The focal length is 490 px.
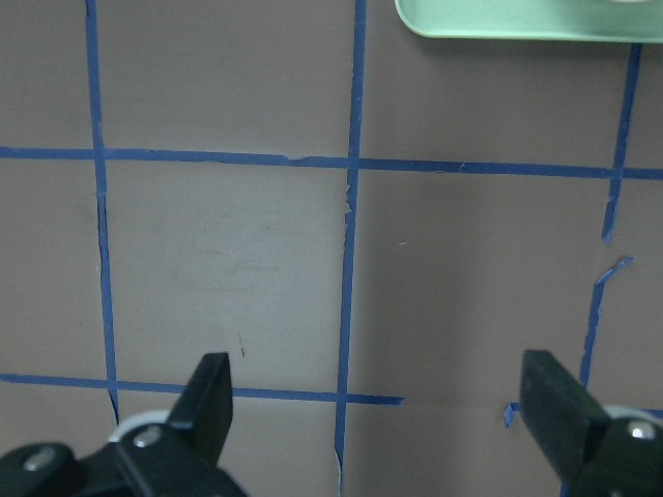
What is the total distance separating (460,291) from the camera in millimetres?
468

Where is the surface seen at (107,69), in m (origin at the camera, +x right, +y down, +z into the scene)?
(-0.211, -0.161, 0.438)

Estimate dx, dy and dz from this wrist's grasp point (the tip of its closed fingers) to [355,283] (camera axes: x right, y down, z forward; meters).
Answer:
(0.004, -0.003, 0.311)

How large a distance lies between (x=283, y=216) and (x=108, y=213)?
6.67 inches

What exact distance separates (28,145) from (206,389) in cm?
44.4

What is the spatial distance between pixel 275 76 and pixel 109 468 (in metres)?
0.391

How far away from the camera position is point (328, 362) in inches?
19.26

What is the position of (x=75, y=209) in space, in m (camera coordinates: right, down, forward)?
(-0.255, -0.036, 0.466)

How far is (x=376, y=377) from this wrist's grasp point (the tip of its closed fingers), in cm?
34.5

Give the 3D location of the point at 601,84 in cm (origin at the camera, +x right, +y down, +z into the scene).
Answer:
(22.9, -14.3, 42.3)

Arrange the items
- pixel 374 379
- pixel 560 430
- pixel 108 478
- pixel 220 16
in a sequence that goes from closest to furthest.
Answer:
pixel 108 478 → pixel 560 430 → pixel 220 16 → pixel 374 379

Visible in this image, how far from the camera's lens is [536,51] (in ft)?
1.377

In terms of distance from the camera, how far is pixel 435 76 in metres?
0.428

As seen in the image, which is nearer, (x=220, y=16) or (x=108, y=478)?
(x=108, y=478)

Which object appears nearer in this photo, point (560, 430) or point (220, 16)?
point (560, 430)

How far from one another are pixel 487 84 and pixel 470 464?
1.248 ft

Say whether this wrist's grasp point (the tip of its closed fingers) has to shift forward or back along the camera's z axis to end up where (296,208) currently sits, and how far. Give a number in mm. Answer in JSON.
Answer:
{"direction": "forward", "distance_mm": 298}

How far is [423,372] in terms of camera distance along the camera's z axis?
1.600 ft

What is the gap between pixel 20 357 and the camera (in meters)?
0.502

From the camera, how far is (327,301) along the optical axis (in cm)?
47.6

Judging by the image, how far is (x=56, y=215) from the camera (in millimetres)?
468

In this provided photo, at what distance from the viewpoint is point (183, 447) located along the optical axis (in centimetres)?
9.7

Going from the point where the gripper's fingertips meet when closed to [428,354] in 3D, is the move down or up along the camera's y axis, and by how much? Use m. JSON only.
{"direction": "down", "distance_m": 0.069}

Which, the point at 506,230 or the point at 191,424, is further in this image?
the point at 506,230

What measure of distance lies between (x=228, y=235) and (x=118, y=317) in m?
0.144

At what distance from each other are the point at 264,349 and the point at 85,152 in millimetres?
255

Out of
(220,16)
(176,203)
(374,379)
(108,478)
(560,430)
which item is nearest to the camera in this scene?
(108,478)
